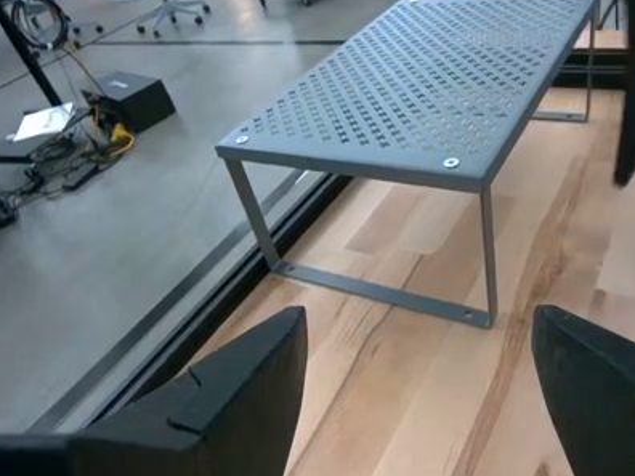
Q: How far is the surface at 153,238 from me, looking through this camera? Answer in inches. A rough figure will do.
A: Roughly 88 in
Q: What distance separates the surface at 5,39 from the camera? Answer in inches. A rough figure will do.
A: Roughly 181 in
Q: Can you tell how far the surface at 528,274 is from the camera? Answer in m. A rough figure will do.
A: Roughly 0.40 m
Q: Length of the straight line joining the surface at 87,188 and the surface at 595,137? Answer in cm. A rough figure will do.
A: Roughly 266 cm
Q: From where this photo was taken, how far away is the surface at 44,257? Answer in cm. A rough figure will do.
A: Roughly 235 cm
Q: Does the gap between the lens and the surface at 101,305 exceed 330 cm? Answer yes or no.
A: No
